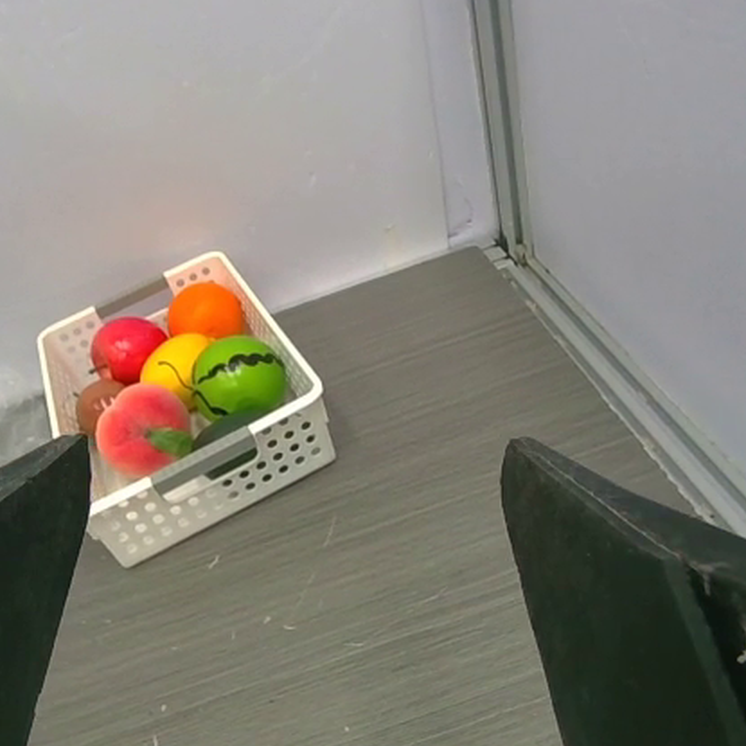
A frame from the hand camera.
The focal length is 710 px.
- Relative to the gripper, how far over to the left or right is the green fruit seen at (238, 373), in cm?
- I'd say 5 cm left.
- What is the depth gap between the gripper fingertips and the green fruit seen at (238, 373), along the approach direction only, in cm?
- 29 cm along the approach axis.
